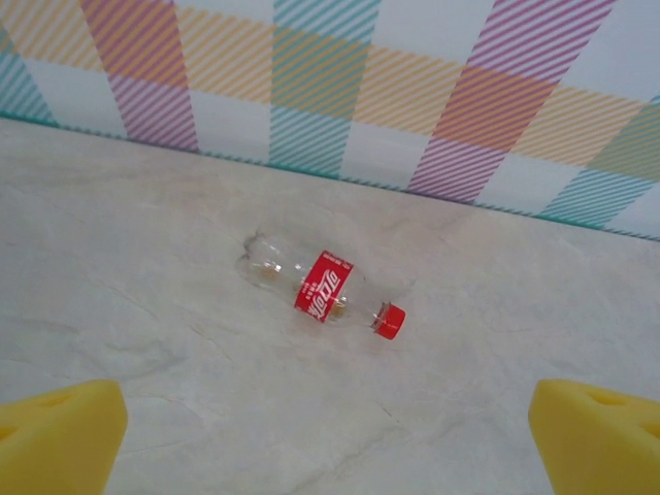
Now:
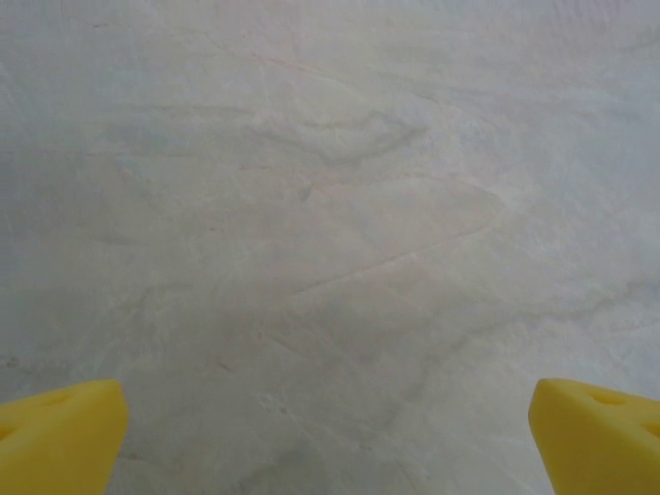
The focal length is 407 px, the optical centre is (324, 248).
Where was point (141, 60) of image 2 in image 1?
[28, 277]
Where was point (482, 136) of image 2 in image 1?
[217, 370]
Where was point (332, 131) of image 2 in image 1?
[121, 354]
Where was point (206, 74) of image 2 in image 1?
[64, 295]
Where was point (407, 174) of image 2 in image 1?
[152, 395]
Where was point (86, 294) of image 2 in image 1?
out of view
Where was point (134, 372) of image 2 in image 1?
out of view
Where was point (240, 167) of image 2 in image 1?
[53, 375]
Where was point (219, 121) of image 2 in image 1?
[55, 336]
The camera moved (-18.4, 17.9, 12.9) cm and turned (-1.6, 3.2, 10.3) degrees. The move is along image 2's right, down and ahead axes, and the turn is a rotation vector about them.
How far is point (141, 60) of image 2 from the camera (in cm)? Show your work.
Match in image 1: (28, 277)
Lens distortion: small
Corrected for the turn = (28, 277) rotated by (1.6, -3.2, -10.3) degrees = (3, 323)
Disparity in y = 323 - 60 = 263 px
Pixels from centre = 323 - 248 = 75 px
Depth = (focal length * move down - pixels from centre * move ahead) / disparity = (407 * 17.9 - 75 * 12.9) / 263 = (7285.3 - 967.5) / 263 = 6317.8 / 263 = 24.0 cm
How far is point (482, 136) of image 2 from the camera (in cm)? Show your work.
Match in image 1: (217, 370)
Lens distortion: small
Corrected for the turn = (217, 370) rotated by (1.6, -3.2, -10.3) degrees = (216, 379)
Disparity in x = 216 - 482 = -266 px
Pixels from centre = 216 - 324 = -108 px
Depth = (focal length * move right - pixels from centre * move ahead) / disparity = (407 * (-18.4) - (-108) * 12.9) / (-266) = (-7488.8 - (-1393.2)) / (-266) = -6095.6 / (-266) = 22.9 cm
